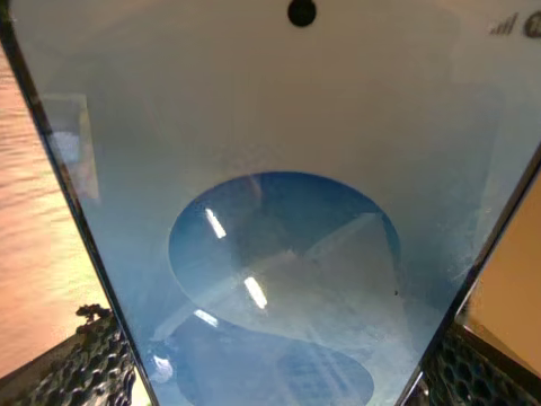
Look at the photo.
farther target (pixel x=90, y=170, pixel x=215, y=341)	pixel x=215, y=341
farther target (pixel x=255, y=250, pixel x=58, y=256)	pixel x=58, y=256
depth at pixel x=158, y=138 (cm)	6.2
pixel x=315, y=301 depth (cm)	7.9
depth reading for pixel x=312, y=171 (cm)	6.5
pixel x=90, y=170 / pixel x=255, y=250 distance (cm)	3.3
